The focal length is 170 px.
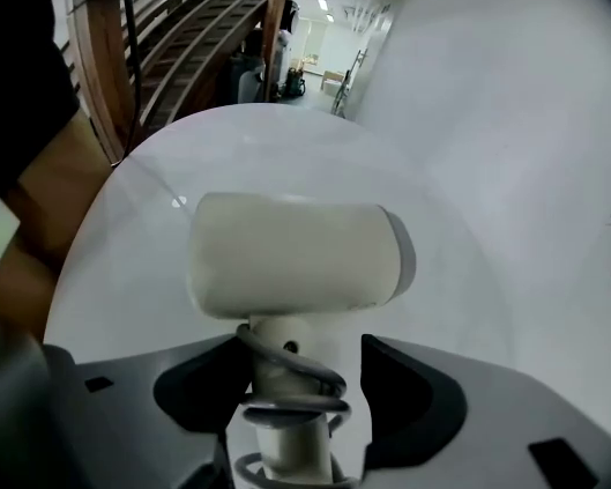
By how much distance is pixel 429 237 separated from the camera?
271mm

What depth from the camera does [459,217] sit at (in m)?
0.31

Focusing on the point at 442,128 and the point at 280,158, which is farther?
the point at 442,128

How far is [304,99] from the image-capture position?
7.934 feet

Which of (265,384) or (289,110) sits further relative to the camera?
(289,110)

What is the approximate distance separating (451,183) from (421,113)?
0.38 meters

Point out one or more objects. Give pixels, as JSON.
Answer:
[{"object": "round white table", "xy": [132, 238]}, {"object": "grey cord", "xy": [295, 404]}, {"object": "cream hair dryer", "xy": [293, 250]}]

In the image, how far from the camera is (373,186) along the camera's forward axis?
29.1cm

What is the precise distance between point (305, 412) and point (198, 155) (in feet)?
1.16

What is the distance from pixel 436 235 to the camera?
0.28 metres

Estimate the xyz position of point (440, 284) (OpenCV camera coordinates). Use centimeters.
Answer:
(22.0, 6.4, 23.8)

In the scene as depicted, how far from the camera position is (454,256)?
10.53 inches

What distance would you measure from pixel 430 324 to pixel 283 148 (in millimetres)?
373

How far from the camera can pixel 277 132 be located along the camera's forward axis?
30.6 cm

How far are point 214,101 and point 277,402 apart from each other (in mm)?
1935

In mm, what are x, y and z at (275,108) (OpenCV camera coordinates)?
(-67, -304, 335)

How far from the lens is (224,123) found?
29.1 cm
